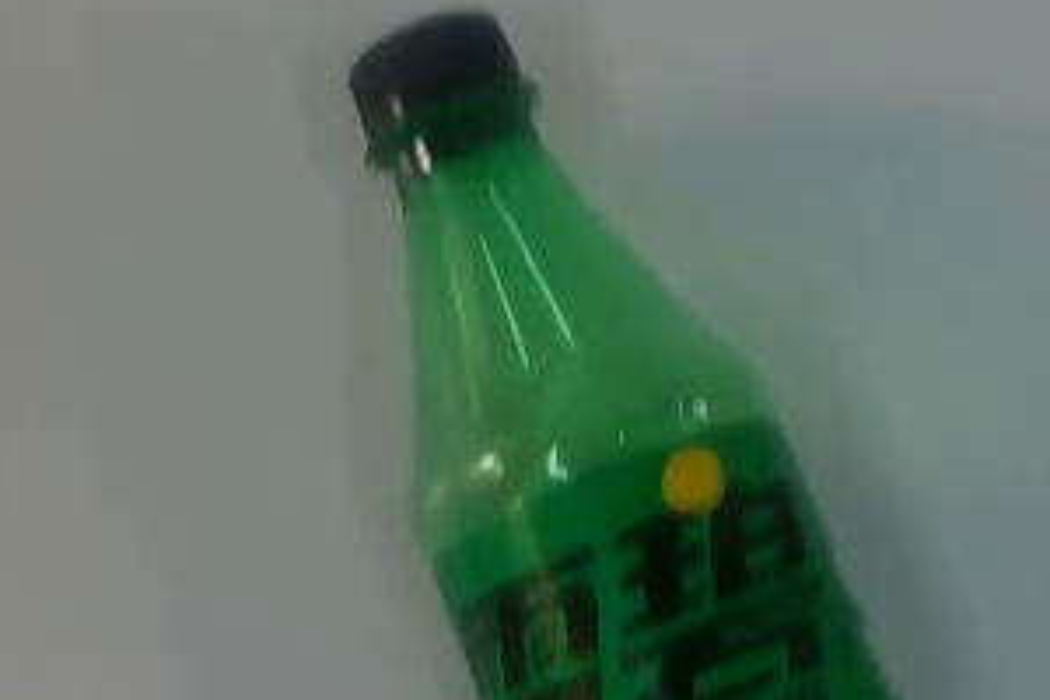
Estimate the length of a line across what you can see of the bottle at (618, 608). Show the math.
Actual span ≈ 5.9 cm
Endpoints: (473, 668), (819, 526)
Span in the image = sqrt((819 - 473)^2 + (668 - 526)^2) = 374 px
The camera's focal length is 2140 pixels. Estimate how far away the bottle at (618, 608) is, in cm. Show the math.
Distance = focal length * actual span / span in the image = 2140 * 5.9 / 374 = 33.8 cm
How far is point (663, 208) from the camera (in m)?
0.40
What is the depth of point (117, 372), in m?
0.38
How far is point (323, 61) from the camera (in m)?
0.40
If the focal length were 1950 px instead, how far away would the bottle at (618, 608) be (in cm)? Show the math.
Distance = focal length * actual span / span in the image = 1950 * 5.9 / 374 = 30.8 cm
